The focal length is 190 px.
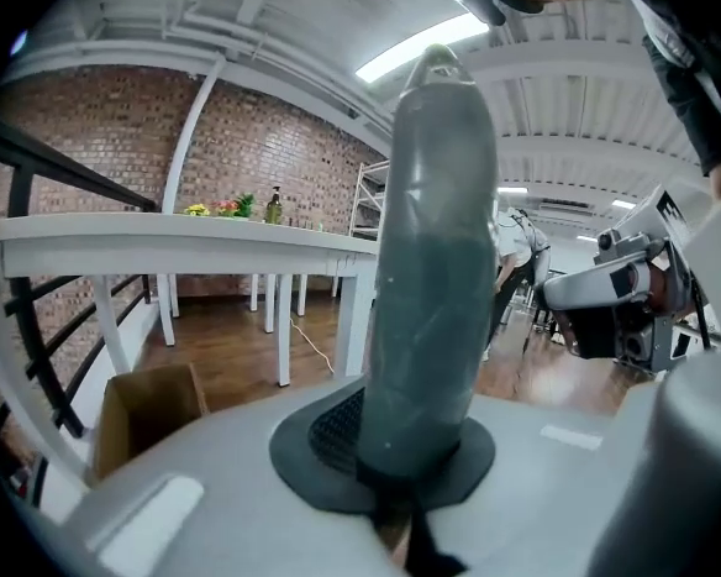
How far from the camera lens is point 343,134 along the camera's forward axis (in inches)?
81.30

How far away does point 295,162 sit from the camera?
183.2 cm

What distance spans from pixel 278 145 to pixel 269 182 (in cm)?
43.5

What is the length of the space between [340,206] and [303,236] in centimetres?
236.5

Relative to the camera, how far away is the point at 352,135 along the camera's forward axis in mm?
2145

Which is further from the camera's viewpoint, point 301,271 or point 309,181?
point 309,181

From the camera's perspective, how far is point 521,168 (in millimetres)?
2502

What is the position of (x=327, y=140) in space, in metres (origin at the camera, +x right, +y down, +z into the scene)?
(-0.435, -1.859, 1.966)

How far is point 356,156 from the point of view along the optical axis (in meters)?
2.289

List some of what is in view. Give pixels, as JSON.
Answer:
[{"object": "handle", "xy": [435, 258]}]

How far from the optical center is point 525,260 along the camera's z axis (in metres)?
1.106

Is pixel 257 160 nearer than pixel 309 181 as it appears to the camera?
Yes

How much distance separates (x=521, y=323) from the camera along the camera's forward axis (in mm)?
2488

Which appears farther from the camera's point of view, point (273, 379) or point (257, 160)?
point (257, 160)

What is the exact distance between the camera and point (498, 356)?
138.2cm

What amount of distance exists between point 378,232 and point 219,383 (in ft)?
6.866

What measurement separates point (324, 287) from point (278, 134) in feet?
6.369

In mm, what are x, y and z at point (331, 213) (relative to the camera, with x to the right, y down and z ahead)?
(-384, -980, 2319)
